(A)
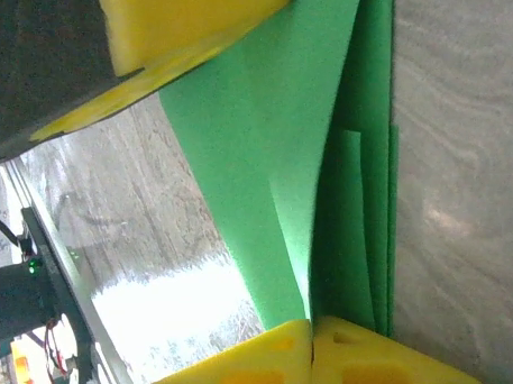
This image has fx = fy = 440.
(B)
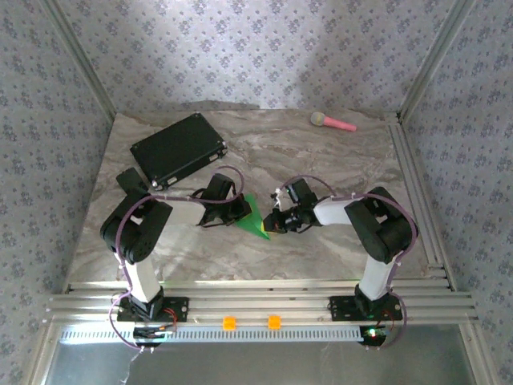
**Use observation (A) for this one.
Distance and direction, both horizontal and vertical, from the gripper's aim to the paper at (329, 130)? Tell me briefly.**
Move the gripper 3 mm to the right and 42 mm up.

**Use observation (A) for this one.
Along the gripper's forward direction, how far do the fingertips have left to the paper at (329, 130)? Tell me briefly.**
I'd say 14 mm.

